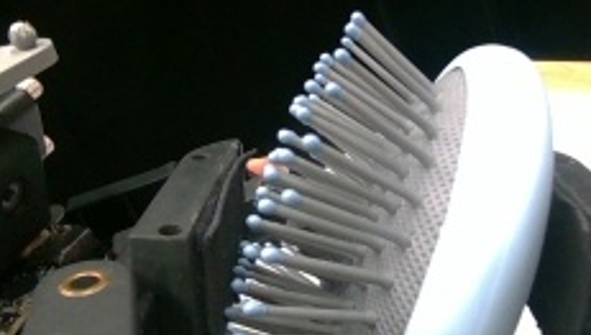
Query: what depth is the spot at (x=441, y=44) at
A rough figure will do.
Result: 5 ft
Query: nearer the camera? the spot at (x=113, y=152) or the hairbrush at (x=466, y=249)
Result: the hairbrush at (x=466, y=249)
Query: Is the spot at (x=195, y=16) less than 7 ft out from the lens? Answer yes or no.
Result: yes
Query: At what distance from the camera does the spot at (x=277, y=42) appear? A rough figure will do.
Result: 4 ft
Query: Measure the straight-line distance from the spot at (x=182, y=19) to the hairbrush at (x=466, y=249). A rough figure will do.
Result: 4 ft
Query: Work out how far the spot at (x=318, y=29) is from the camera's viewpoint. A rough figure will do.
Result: 4 ft
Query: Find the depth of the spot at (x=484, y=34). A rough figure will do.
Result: 5 ft
